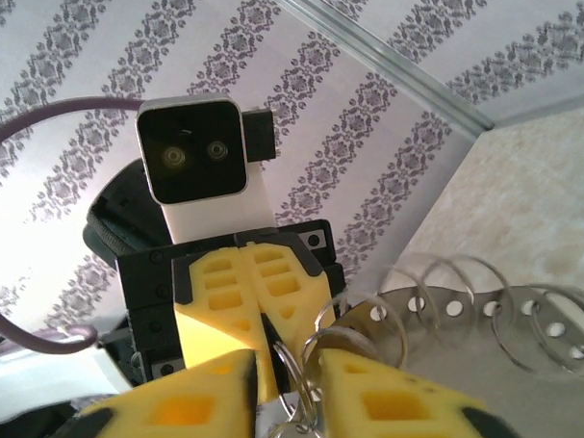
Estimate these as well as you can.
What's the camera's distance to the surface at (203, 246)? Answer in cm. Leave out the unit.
17
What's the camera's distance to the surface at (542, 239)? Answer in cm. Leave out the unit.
40
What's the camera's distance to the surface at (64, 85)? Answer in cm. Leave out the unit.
70
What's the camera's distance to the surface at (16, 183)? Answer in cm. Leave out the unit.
71
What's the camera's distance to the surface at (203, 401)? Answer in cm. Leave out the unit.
7
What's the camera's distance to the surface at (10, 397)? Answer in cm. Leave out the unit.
32
